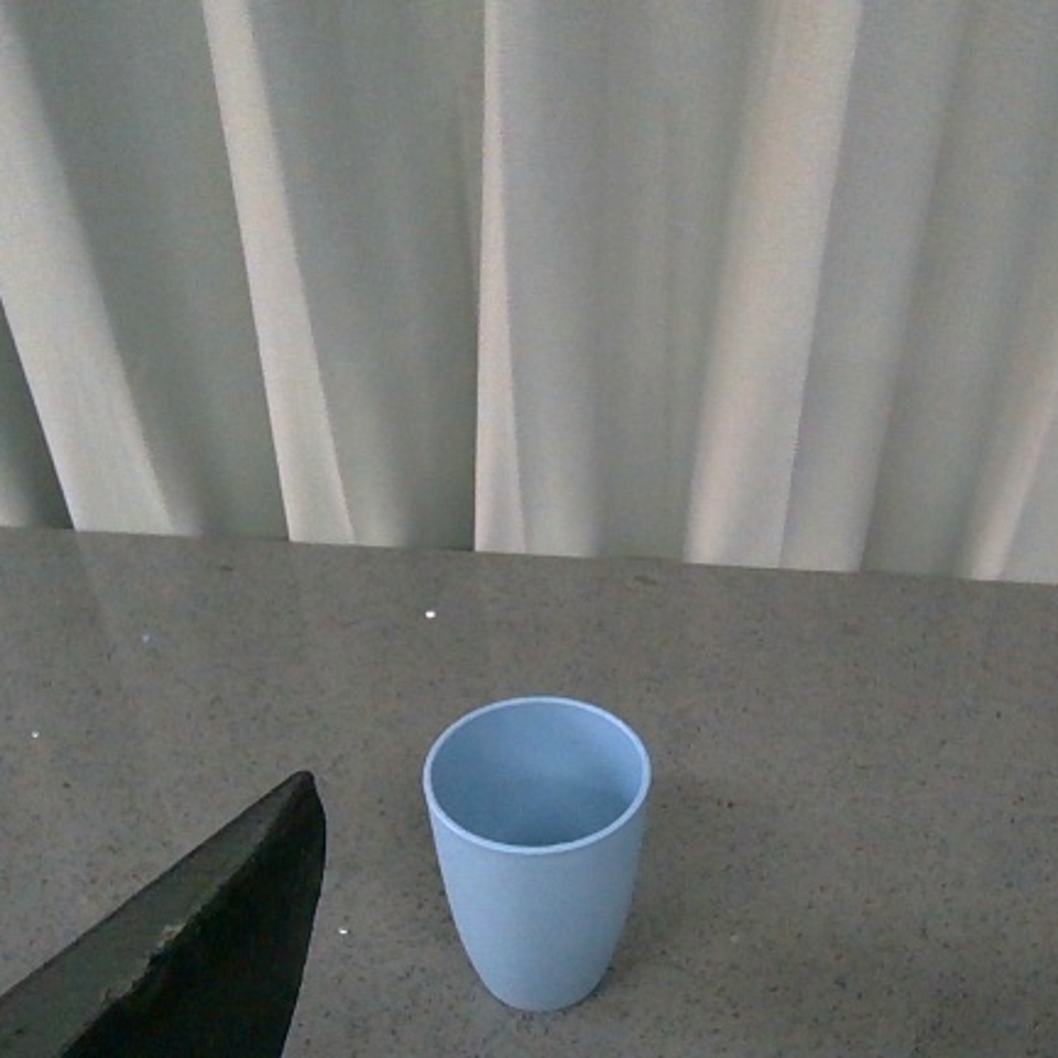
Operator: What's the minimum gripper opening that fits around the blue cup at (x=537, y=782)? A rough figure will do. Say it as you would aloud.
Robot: Seven centimetres.
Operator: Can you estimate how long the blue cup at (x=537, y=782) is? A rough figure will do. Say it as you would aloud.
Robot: Twelve centimetres.
